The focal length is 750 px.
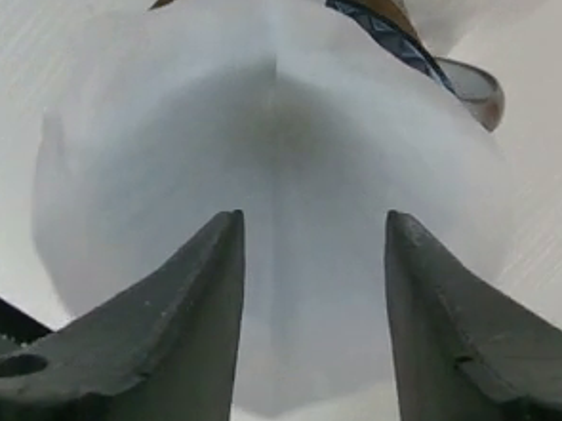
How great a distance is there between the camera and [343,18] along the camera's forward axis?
0.478ft

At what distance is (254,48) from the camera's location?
15.1cm

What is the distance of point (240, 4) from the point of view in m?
0.146

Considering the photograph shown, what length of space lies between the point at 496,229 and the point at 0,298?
28.3 cm

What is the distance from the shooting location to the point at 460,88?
28.5 cm

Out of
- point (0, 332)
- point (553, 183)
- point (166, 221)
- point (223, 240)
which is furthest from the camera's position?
point (0, 332)

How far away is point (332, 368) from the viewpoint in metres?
0.189

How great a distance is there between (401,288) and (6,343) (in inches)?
12.18

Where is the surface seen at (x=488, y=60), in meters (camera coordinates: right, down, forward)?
(0.095, -0.069, 0.331)

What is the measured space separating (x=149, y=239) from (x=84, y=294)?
2.0 cm

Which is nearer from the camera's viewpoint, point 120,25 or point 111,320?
point 111,320

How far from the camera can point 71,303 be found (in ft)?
0.574

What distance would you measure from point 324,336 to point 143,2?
18.7 cm

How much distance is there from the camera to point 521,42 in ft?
1.075

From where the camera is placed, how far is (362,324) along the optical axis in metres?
0.193

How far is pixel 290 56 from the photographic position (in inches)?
5.95

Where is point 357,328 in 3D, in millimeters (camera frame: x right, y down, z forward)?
(20, 30, 193)

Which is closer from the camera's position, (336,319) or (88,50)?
(88,50)

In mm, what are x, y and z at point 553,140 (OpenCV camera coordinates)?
(130, -34, 349)

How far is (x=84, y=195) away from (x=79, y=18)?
0.564ft

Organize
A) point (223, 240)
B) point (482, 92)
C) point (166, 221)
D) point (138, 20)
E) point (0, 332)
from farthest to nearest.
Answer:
point (0, 332) → point (482, 92) → point (166, 221) → point (138, 20) → point (223, 240)
